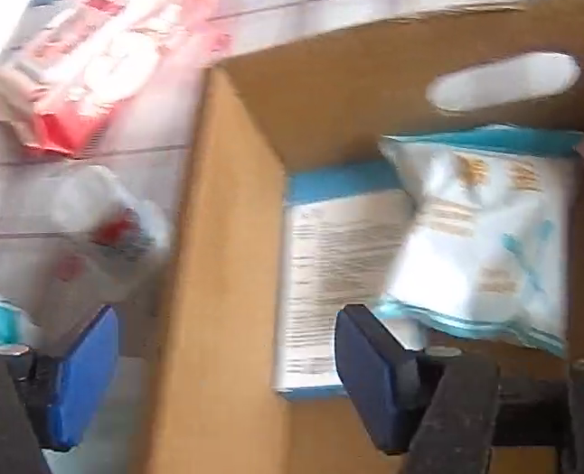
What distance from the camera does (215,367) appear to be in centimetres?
27.3

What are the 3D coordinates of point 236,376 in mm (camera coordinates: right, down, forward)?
(-23, 61, 291)

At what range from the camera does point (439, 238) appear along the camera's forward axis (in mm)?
306

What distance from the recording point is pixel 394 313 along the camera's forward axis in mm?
303

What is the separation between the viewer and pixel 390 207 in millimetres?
356

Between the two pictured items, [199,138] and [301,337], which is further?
[301,337]

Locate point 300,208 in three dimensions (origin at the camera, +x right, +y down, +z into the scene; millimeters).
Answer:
(5, -16, 378)

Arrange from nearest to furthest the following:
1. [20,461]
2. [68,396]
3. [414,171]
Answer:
[20,461] → [68,396] → [414,171]

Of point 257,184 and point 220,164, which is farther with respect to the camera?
point 257,184

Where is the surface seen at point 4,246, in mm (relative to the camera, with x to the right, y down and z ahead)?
(-218, 11, 484)

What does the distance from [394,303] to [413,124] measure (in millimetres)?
107

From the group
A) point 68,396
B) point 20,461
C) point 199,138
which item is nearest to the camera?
point 20,461

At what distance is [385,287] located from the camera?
0.30 m

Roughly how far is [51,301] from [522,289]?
0.998ft

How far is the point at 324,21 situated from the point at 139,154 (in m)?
0.17

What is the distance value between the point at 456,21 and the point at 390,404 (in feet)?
0.80

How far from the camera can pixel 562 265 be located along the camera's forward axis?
0.30m

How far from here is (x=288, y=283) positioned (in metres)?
0.35

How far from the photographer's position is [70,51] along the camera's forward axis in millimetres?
501

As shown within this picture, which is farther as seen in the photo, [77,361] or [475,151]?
[475,151]

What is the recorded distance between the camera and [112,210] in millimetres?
387

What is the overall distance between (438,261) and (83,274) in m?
0.25
